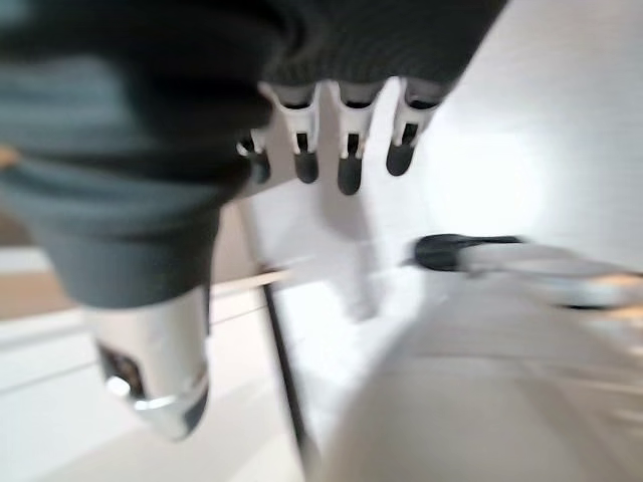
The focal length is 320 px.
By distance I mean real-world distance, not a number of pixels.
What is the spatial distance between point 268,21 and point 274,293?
0.642m

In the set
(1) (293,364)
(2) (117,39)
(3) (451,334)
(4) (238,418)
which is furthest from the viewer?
(1) (293,364)

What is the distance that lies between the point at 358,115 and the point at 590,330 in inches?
6.76

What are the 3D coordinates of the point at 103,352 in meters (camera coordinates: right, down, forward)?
(-0.043, 0.021, 0.068)

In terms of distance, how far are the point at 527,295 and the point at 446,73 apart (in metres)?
0.210

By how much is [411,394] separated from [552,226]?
0.522m

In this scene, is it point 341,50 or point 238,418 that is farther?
point 238,418

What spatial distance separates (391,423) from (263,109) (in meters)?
0.118

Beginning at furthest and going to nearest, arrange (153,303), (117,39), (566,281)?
(566,281), (153,303), (117,39)

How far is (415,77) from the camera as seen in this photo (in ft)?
0.276

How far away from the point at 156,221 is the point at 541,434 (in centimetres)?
13.2

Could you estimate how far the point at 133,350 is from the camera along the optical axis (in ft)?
0.218

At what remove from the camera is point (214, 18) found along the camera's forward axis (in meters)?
0.045

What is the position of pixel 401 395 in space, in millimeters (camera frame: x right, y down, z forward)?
(41, 60, 137)

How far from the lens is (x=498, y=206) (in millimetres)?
546

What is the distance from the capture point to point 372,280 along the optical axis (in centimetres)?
67.8

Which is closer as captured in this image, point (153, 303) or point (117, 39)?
point (117, 39)

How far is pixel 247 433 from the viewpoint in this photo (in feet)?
1.806

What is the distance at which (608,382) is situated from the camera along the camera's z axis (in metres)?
0.127

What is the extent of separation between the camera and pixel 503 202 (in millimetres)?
541

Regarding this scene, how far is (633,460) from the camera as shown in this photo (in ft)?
0.295

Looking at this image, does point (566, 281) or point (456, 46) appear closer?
point (456, 46)

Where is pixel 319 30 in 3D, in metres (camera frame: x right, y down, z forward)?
(0.003, -0.044, 0.061)
